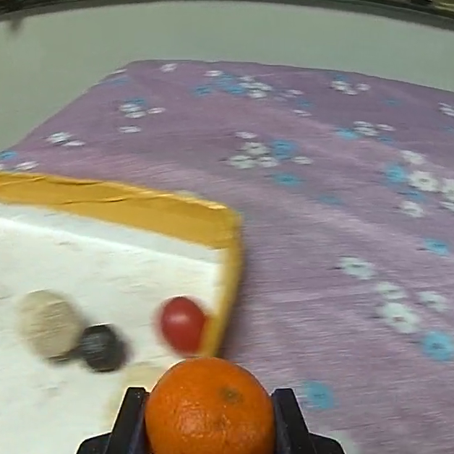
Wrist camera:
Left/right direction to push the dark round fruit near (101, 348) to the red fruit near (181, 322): right.
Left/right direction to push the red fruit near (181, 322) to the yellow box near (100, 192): left.
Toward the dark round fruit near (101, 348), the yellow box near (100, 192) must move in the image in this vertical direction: down.
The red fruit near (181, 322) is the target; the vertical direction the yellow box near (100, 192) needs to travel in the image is down.
